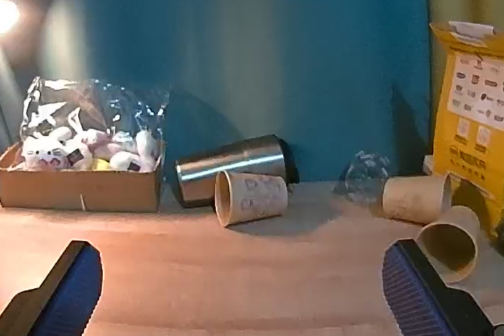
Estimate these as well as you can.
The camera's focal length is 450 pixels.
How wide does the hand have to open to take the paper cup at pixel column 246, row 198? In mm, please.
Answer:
Approx. 61 mm.
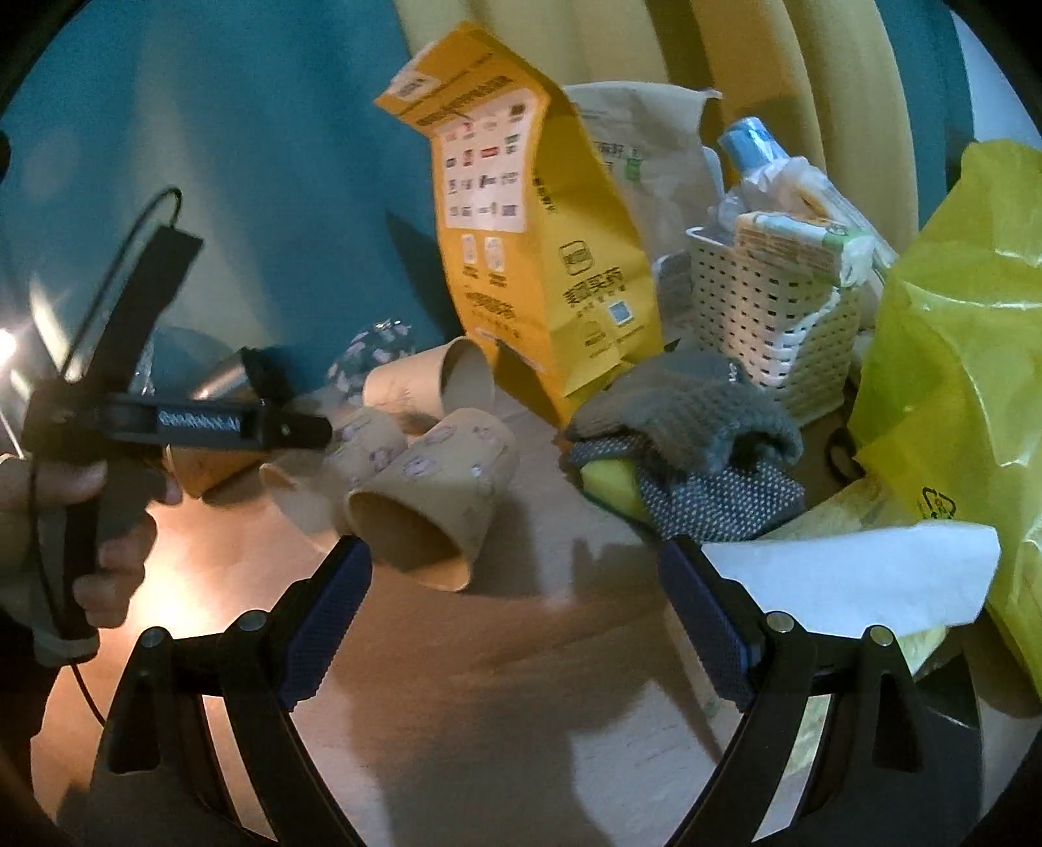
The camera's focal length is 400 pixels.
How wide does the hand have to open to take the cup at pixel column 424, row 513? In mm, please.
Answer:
Approx. 56 mm.
